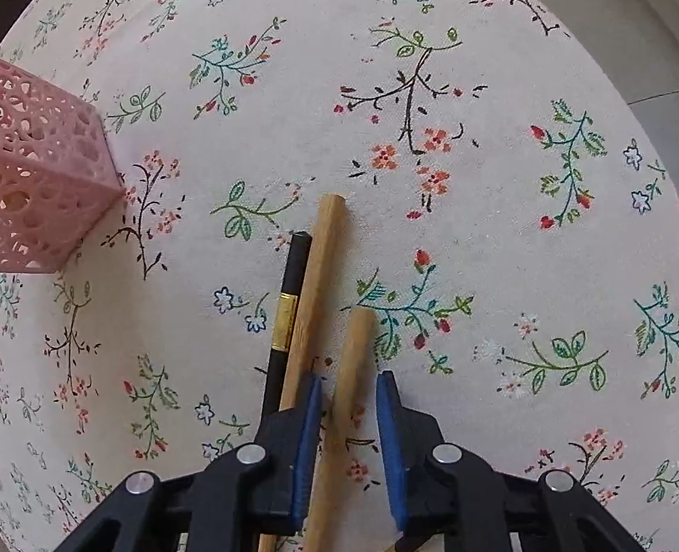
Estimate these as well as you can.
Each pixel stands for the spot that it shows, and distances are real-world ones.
The spot at pixel (355, 116) from the spot at pixel (354, 434), distance? Tell me briefly.
I'd say 117 millimeters.
Guess how far the spot at pixel (202, 327) is from the lens. Tell me briefly.
Depth: 137 millimeters.
What's the depth to the spot at pixel (355, 116)? Tell me briefly.
Its depth is about 128 millimeters.
For this image, determine the depth of the spot at pixel (41, 240). Tell me briefly.
Approximately 129 millimeters.
How much distance separates the camera from the spot at pixel (510, 166)? Tell me briefly.
The camera is 117 millimeters from the spot at pixel (510, 166).
Depth to the spot at pixel (546, 97), please. Tell me briefly.
The camera is 115 millimeters from the spot at pixel (546, 97).
Need depth of the spot at pixel (354, 434) from the camera. Tell me briefly.
It's about 125 millimeters away.
How far is the spot at pixel (223, 231) from me, looking through this camera? Tell me briefly.
Roughly 137 millimeters.
